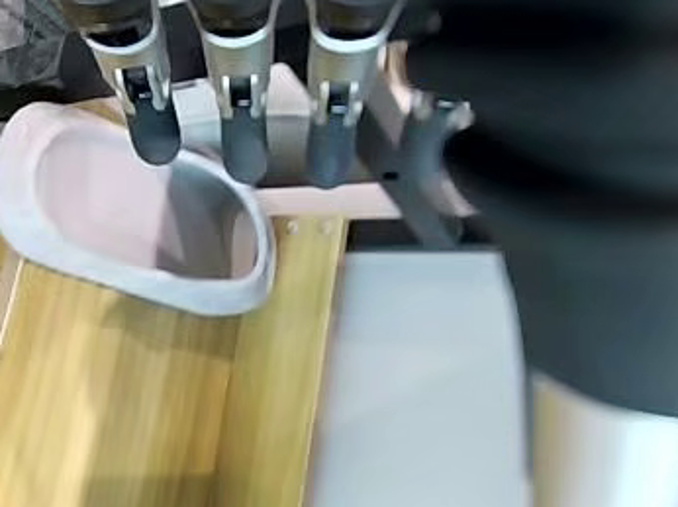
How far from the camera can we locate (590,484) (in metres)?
0.075

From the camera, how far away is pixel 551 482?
0.079 metres

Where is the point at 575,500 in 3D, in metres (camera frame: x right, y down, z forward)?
(0.030, 0.031, 0.077)

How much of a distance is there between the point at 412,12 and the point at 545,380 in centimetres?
9.6

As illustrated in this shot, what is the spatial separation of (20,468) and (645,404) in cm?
32.4

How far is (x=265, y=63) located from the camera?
14.3 cm

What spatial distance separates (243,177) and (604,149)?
12.3 centimetres

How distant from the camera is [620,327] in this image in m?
0.064

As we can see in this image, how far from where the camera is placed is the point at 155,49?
0.139 metres

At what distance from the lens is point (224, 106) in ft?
0.501

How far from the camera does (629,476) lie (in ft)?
0.235

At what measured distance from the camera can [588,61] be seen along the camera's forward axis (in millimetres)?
52

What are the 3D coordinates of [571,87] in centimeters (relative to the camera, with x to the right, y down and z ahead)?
(2.0, -1.4, 5.3)

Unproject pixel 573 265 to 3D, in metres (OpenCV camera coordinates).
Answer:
(0.024, 0.001, 0.062)

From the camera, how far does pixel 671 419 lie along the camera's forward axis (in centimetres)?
6.7

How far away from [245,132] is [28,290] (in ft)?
0.655

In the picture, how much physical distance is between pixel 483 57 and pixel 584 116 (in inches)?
0.42
